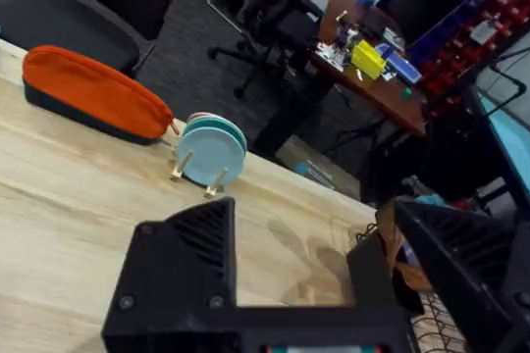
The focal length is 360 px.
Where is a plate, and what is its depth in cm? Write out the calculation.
Position in the image: (216, 147)
Edges: (177, 156), (243, 156)
Size in the image = 243 − 177 = 66 px
Real size ≈ 11.4 cm
Depth = focal length × real size / size in the image = 360 × 11.4 / 66 = 62.2 cm
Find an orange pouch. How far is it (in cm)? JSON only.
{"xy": [75, 86], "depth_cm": 56.3}
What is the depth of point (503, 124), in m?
2.127
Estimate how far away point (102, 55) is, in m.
1.394
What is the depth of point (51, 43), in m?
1.289
